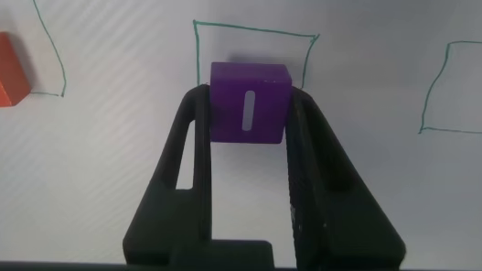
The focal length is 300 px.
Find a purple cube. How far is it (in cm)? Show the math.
Position in the image: (250, 86)
Edges: (249, 142), (251, 63)
Size in the image = √((251 − 249)² + (142 − 63)²) = 79 px
Real size ≈ 3.2 cm
Distance from the camera = focal length × real size ÷ size in the image = 300 × 3.2 ÷ 79 = 12.2 cm
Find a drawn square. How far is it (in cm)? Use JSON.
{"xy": [472, 96], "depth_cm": 14.3}
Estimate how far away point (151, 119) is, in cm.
15.1
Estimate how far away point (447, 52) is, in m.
0.131
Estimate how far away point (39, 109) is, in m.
0.149
